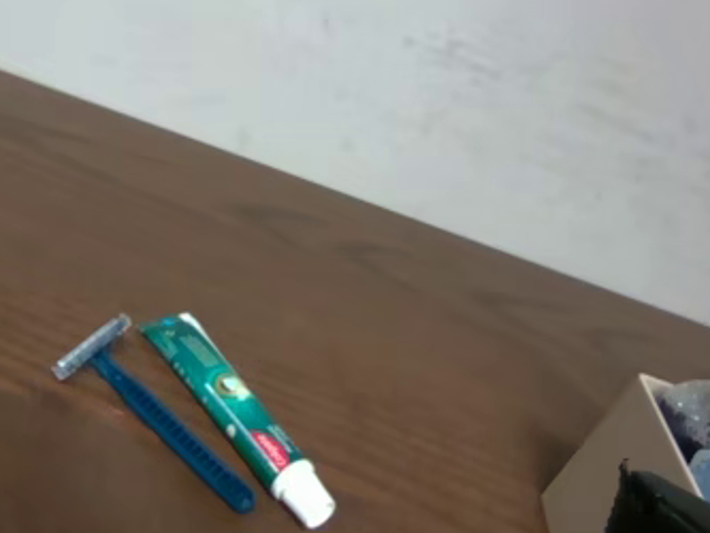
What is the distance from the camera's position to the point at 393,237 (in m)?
0.596

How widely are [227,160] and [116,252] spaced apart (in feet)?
0.642

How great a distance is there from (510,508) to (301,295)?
7.22 inches

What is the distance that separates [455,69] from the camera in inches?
22.82

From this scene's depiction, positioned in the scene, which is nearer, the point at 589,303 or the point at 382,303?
the point at 382,303

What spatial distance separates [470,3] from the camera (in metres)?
0.554

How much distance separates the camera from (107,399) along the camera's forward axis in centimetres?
32.1

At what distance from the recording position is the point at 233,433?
1.041 feet

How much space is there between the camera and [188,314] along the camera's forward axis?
38.3 centimetres

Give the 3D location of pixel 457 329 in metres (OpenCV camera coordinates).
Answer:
(0.071, 0.045, 0.508)

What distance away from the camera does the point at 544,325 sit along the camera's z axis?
568 millimetres

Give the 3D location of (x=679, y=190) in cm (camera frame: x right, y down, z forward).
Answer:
(27.4, -6.5, 63.1)

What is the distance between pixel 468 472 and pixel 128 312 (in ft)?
0.678

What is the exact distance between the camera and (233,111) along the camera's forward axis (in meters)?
0.597

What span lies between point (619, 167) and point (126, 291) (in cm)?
43.3

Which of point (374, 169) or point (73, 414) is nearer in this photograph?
point (73, 414)

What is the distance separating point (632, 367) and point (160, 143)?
419mm

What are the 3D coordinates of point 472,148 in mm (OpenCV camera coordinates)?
(98, -102, 613)

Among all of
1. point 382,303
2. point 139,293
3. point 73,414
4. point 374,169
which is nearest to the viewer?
point 73,414

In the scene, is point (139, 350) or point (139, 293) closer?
point (139, 350)

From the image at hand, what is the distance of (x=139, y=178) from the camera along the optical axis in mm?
512

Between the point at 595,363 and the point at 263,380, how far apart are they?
0.285 metres

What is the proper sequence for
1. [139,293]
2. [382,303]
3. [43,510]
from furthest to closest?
[382,303] > [139,293] > [43,510]
